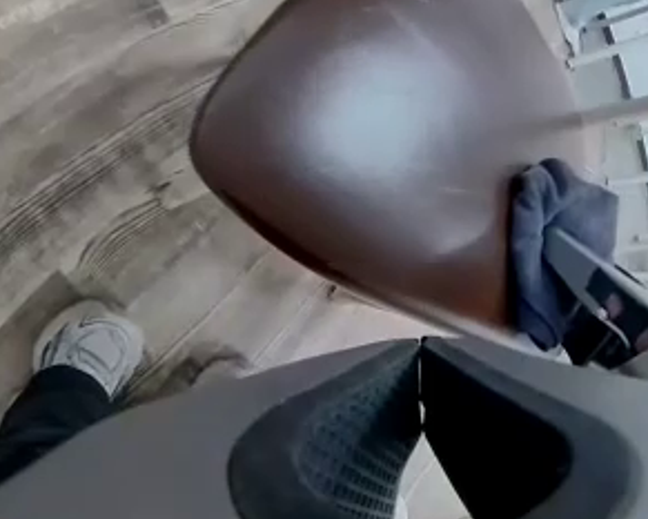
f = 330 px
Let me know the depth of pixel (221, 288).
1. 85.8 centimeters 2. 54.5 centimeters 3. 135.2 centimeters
2
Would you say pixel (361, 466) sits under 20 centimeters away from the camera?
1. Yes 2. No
1
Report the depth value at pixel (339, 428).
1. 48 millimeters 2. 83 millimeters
2
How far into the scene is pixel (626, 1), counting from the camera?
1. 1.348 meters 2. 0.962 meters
2
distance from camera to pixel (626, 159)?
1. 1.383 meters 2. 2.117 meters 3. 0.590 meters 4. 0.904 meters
2
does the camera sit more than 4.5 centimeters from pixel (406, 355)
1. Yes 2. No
1
